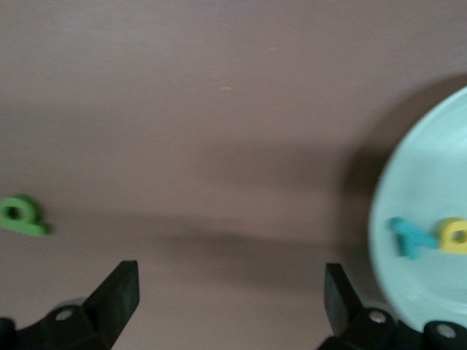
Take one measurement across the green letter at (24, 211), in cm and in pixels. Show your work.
Real size ≈ 2.4 cm
Endpoints: (19, 231), (29, 197)
Size in pixels = √((29 - 19)² + (231 - 197)²) = 35 px
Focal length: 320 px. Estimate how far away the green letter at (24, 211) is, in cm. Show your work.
Distance = focal length × real size / size in pixels = 320 × 2.4 / 35 = 21.9 cm
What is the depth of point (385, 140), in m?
0.217
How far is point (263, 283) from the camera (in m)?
0.237
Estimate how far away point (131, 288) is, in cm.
14.2
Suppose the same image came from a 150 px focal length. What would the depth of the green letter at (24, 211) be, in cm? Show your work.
Distance = focal length × real size / size in pixels = 150 × 2.4 / 35 = 10.3 cm
